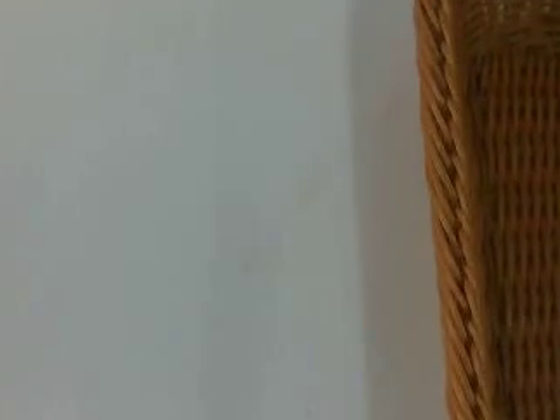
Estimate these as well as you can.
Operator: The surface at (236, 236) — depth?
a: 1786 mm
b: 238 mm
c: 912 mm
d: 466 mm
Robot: d
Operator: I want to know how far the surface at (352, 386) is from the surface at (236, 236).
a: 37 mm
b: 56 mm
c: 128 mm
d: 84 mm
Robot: d
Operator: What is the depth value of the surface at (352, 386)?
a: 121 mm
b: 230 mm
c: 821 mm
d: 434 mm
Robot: d
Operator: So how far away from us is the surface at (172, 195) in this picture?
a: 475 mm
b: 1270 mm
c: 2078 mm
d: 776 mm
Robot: a
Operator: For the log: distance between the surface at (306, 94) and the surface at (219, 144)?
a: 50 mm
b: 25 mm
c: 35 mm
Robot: a
